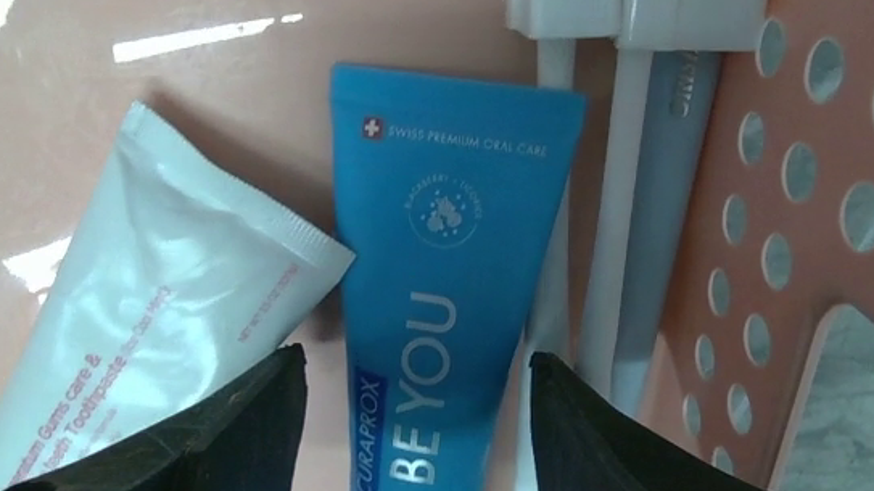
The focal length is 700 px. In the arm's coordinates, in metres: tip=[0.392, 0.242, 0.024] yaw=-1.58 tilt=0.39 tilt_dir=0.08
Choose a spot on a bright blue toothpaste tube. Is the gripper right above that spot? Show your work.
Bright blue toothpaste tube: pixel (445, 375)
Spot straight below the gripper: (413, 362)
Gap right in the picture ~ 0.007 m
Gap up in the picture ~ 0.006 m
Picture right, in the arm's axes = (cos(yaw), sin(yaw)) = (cos(-1.58), sin(-1.58)) = (-0.009, -1.000)
Picture up, in the arm's axes = (-sin(yaw), cos(yaw)) = (1.000, -0.009)
Move = gap right * picture right + gap up * picture up = 0.007 * (-0.009, -1.000) + 0.006 * (1.000, -0.009) = (0.006, -0.007) m
New position = tip + move = (0.392, 0.242) + (0.006, -0.007) = (0.398, 0.235) m
Length of the move = sqrt(0.006**2 + (-0.007)**2) = 0.009 m
Lined up (within 0.02 m)? 0.009 < 0.02, so yes
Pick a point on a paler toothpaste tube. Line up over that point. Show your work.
Paler toothpaste tube: pixel (132, 327)
Spot straight below the gripper: (413, 362)
Gap right in the picture ~ -0.054 m
Gap up in the picture ~ 0.014 m
Picture right, in the arm's axes = (cos(yaw), sin(yaw)) = (cos(-1.58), sin(-1.58)) = (-0.009, -1.000)
Picture up, in the arm's axes = (-sin(yaw), cos(yaw)) = (1.000, -0.009)
Move = gap right * picture right + gap up * picture up = -0.054 * (-0.009, -1.000) + 0.014 * (1.000, -0.009) = (0.014, 0.054) m
New position = tip + move = (0.392, 0.242) + (0.014, 0.054) = (0.406, 0.296) m
Length of the move = sqrt(0.014**2 + 0.054**2) = 0.056 m
Lined up to begin with (within 0.02 m)? 0.056 >= 0.02, so no
